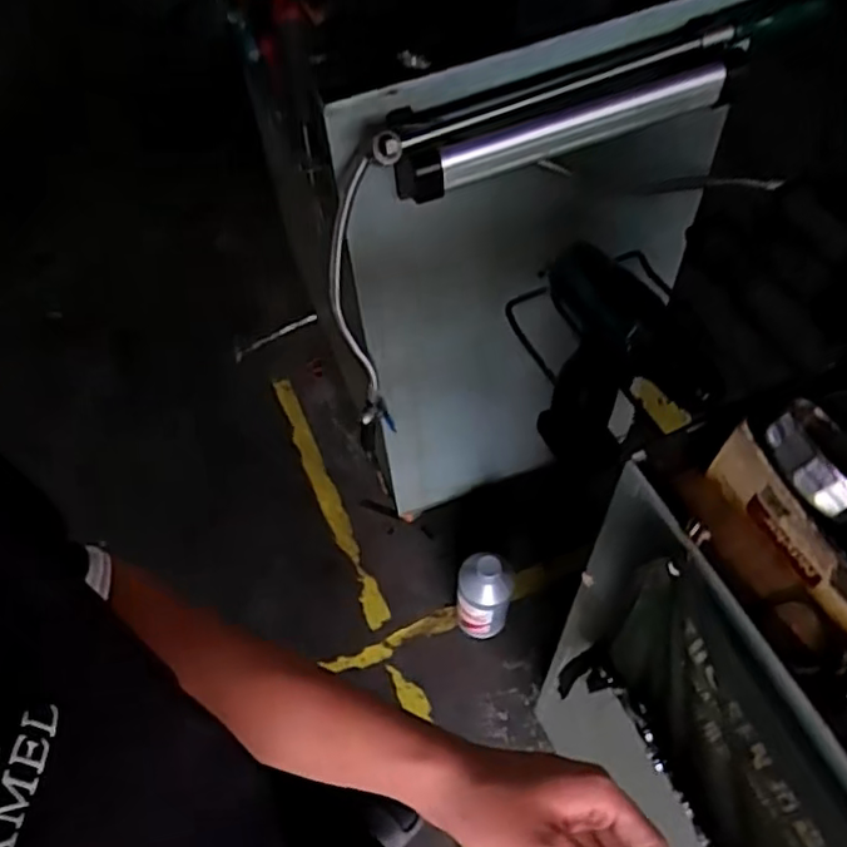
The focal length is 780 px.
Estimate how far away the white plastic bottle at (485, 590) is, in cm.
138.7
